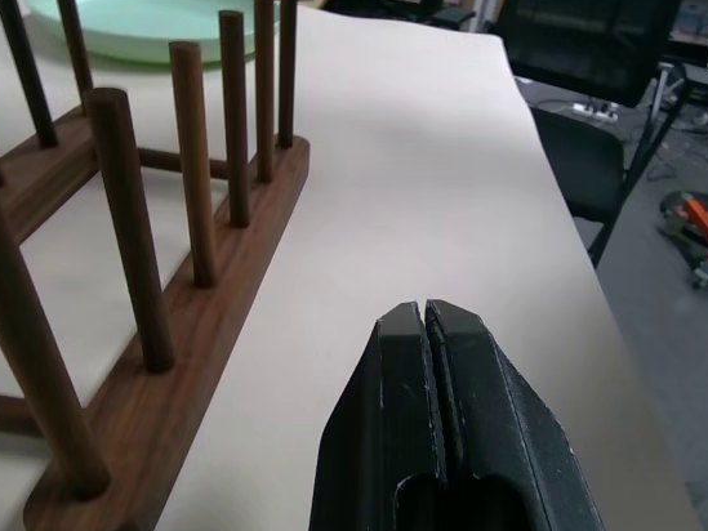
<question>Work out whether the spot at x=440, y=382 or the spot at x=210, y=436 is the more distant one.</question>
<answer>The spot at x=210, y=436.</answer>
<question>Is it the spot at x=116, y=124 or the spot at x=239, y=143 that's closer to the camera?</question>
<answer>The spot at x=116, y=124.</answer>
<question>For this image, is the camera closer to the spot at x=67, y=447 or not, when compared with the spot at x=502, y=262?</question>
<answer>Yes.</answer>
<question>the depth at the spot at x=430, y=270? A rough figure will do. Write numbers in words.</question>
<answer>Twenty-three centimetres.</answer>
